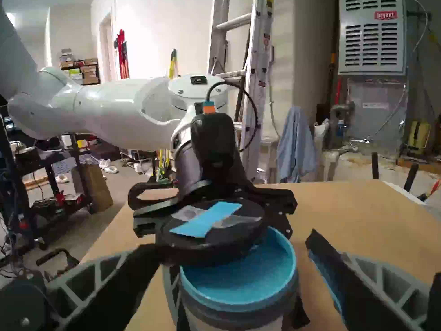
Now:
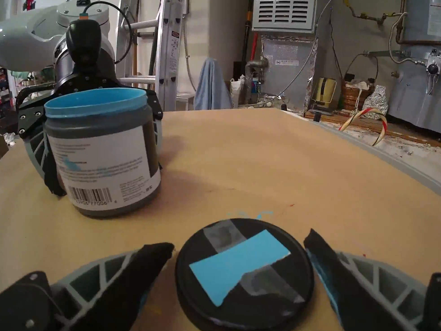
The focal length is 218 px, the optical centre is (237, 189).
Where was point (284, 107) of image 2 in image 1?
[374, 156]
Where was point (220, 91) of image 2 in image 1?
[305, 139]
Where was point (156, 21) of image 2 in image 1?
[244, 71]
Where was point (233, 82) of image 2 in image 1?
[316, 127]
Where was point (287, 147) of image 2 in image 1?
[403, 256]
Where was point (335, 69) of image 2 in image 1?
[427, 109]
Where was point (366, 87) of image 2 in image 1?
out of view
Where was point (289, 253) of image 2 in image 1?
out of view
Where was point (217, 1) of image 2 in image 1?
[301, 46]
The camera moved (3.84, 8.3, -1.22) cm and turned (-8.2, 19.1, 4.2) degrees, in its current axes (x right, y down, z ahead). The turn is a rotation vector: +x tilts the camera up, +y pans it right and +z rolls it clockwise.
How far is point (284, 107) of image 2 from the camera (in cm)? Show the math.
Match in image 1: (374, 156)
Lens distortion: too large to triangulate
Depth by eye: about 109.7 cm
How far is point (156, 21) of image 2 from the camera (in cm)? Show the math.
Match in image 1: (244, 71)
Lens distortion: too large to triangulate
Depth by eye: about 100.2 cm
